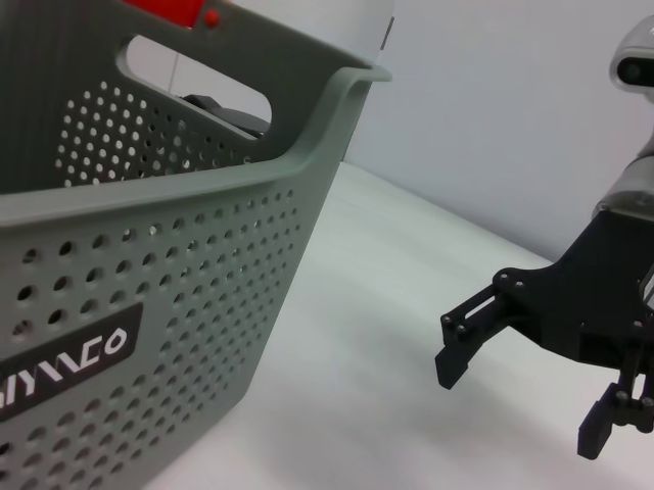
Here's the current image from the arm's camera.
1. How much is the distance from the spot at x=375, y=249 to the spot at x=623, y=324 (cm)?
33.8 cm
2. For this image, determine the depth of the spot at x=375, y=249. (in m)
0.609 m
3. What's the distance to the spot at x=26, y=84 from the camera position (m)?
0.382 m
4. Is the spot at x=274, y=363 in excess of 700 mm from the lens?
nope
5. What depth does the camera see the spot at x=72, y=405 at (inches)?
7.4 in
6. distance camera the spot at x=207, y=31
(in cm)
34.2 cm
